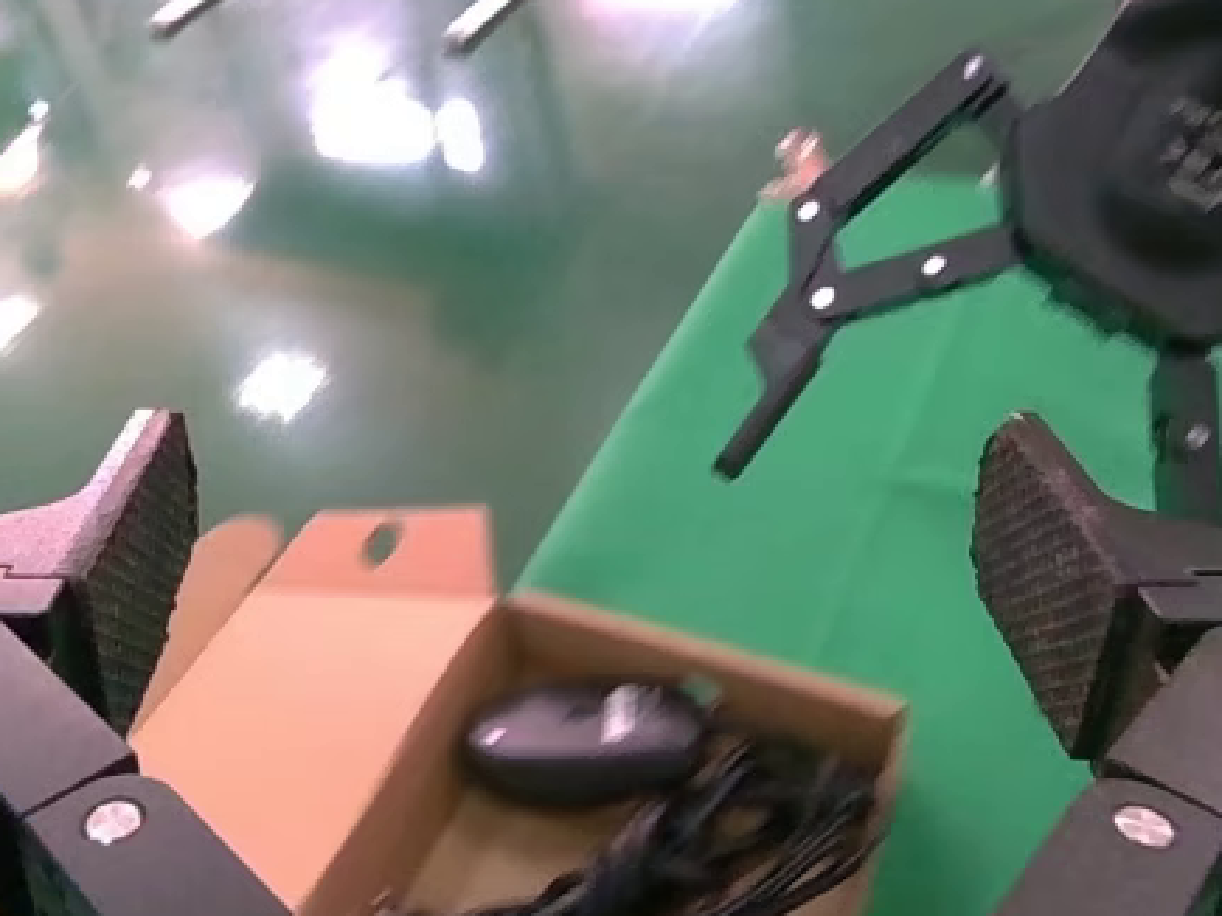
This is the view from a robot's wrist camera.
How far off is the mouse from whoever took this picture?
1: 51.8 cm
2: 94.7 cm
1

Tell me how long the mouse is, end to end.
1: 10.5 cm
2: 23.0 cm
1

What width must the gripper clear to close on the mouse?
1: 7.9 cm
2: 5.1 cm
3: 3.3 cm
4: 2.2 cm
2

